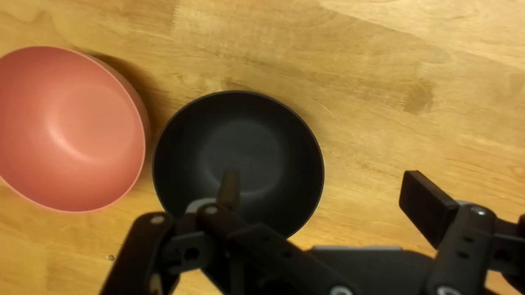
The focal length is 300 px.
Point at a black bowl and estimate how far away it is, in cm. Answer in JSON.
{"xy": [236, 131], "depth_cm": 35.1}
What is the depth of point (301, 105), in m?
0.344
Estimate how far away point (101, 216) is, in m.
0.398
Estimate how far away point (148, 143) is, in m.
0.317
